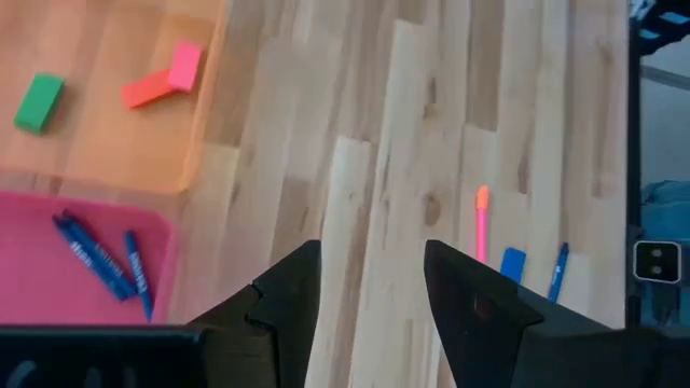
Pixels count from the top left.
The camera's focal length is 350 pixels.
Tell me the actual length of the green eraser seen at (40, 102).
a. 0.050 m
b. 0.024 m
a.
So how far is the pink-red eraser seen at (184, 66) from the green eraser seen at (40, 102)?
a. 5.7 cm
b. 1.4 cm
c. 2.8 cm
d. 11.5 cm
d.
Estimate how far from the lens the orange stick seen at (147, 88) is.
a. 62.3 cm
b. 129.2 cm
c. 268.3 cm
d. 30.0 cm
d.
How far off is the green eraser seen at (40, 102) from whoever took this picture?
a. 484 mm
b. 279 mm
b.
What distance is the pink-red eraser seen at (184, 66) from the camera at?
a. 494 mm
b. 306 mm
b.
